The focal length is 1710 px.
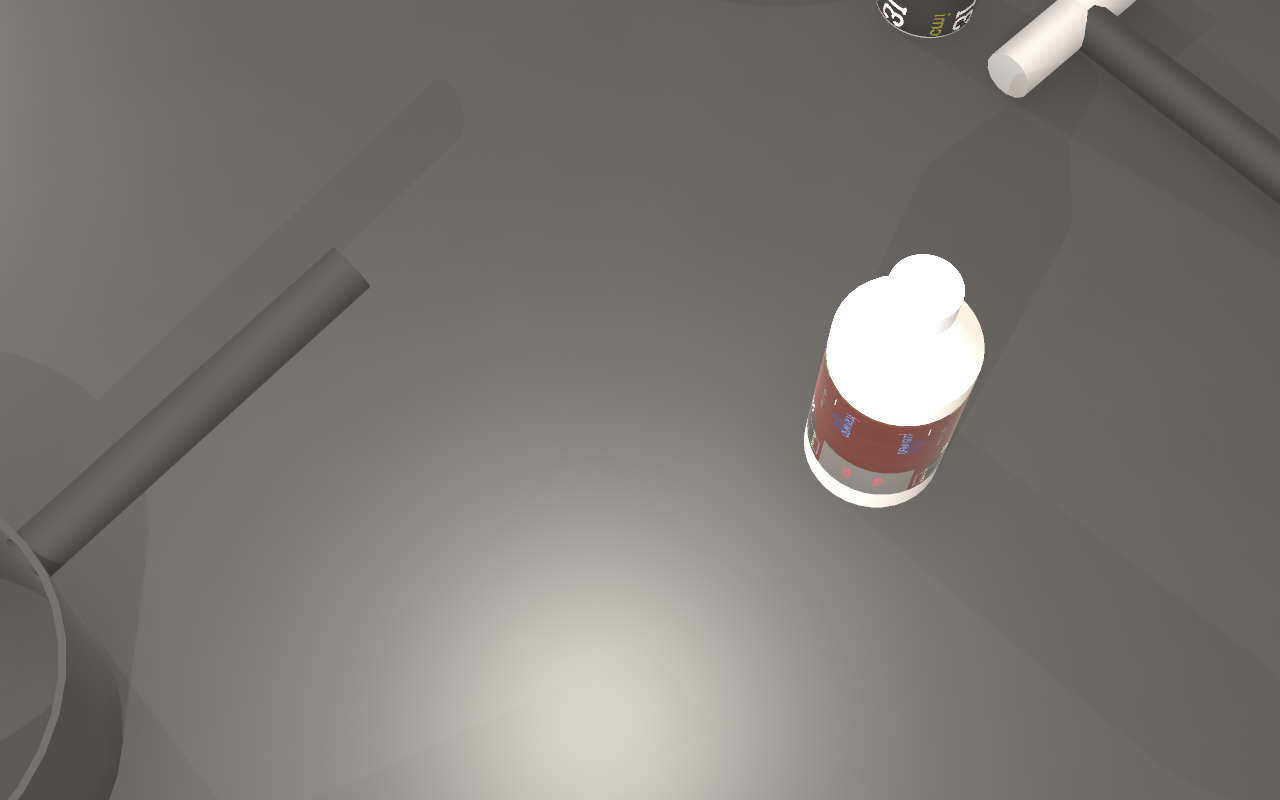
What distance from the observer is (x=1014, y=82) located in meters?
0.871

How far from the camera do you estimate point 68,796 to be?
66.5 centimetres

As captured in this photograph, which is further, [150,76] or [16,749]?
[150,76]

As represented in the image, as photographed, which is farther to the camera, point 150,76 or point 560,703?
point 150,76

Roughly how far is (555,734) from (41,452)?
271 mm

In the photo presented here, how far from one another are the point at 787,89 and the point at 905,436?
9.73 inches

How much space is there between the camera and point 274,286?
2.701ft

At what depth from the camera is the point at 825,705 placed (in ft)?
2.422

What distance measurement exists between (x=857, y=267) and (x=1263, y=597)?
241 millimetres

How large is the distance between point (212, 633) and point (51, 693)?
71mm

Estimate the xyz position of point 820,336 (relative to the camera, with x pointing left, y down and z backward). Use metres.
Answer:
(-0.086, -0.030, -0.818)

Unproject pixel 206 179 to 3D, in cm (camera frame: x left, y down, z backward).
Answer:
(21.6, -11.0, -84.9)

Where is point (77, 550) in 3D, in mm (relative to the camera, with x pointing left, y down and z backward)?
(222, 59, -673)

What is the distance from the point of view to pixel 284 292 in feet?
2.257

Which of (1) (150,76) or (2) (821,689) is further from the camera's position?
(1) (150,76)

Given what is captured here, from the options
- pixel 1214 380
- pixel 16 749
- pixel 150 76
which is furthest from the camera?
pixel 150 76

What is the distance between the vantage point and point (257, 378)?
26.85 inches

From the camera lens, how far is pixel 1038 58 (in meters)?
0.863

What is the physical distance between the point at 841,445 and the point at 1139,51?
286 mm

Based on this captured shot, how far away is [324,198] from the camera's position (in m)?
0.846

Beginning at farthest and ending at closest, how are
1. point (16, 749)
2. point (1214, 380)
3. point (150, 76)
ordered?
1. point (150, 76)
2. point (1214, 380)
3. point (16, 749)

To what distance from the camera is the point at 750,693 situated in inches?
29.12

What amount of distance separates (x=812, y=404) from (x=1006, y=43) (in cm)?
24.2
